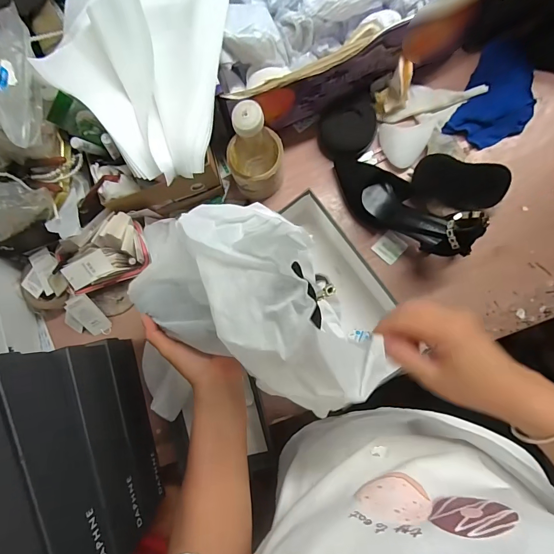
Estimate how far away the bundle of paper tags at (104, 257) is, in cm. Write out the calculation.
Edges: (59, 269), (145, 241)
Physical span: about 15.2 cm
Span in the image = sqrt((145 - 59)^2 + (269 - 241)^2) = 90 px
Focal length: about 350 px
Distance from the camera = focal length * physical span / span in the image = 350 * 15.2 / 90 = 59.1 cm
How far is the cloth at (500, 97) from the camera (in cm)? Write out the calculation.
Edges: (521, 52), (473, 147)
Physical span: about 17.1 cm
Span in the image = sqrt((521 - 473)^2 + (147 - 52)^2) = 106 px
Distance from the camera = focal length * physical span / span in the image = 350 * 17.1 / 106 = 56.5 cm
